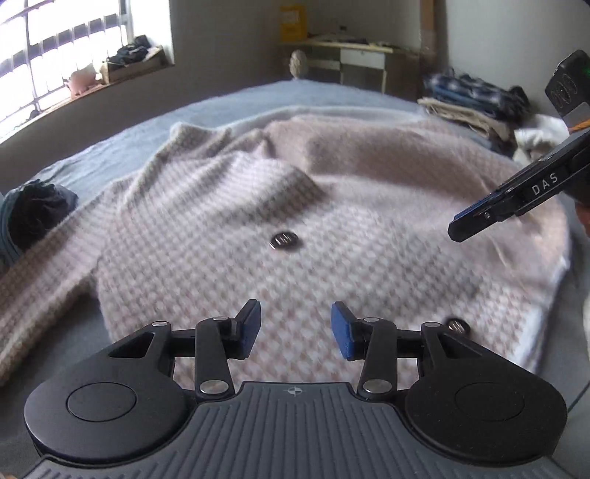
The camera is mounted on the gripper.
When the spot at pixel 297,364 and the spot at pixel 339,184 are compared by distance to the camera, the closer is the spot at pixel 297,364.
When the grey-blue bed @ 258,100 and the desk @ 350,55 are compared by distance to the camera, the closer is the grey-blue bed.
When the spot at pixel 105,248 and the spot at pixel 312,58 are compared by distance to the camera, the closer is the spot at pixel 105,248.
